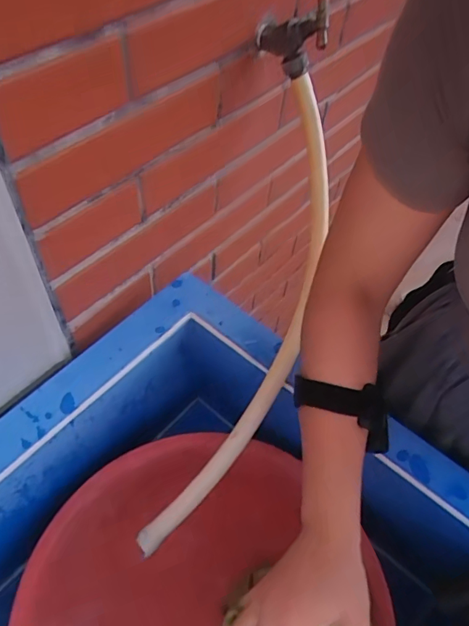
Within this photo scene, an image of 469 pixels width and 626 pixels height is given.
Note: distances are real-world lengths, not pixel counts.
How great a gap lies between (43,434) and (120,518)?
0.446 ft

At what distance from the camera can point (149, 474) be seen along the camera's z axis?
570mm

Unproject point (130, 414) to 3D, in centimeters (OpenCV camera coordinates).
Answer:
(-12.7, 12.4, 59.8)

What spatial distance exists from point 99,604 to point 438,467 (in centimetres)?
36.3

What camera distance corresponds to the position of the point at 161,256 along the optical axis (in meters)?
0.609

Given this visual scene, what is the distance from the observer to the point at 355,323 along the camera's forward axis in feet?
1.311

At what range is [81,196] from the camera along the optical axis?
447 millimetres

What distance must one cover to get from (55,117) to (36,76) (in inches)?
1.87

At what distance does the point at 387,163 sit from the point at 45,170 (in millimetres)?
268

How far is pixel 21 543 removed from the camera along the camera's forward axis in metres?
0.565

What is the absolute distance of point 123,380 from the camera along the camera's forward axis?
0.537 meters

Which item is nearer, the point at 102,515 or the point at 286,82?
the point at 102,515

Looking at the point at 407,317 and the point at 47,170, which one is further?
the point at 407,317

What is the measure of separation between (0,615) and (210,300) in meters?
0.447

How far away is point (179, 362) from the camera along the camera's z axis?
61.8cm

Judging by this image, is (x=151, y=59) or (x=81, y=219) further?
(x=81, y=219)

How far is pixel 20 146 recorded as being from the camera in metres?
0.384

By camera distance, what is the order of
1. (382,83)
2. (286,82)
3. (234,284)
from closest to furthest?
(382,83) < (286,82) < (234,284)

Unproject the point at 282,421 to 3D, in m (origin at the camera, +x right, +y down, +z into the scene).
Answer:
(0.052, 0.118, 0.528)

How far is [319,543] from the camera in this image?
0.366m

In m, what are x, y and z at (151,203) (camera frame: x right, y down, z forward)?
(-0.091, -0.120, 0.536)

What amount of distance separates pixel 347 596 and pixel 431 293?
29.6cm

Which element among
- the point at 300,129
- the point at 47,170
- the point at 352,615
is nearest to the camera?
the point at 352,615
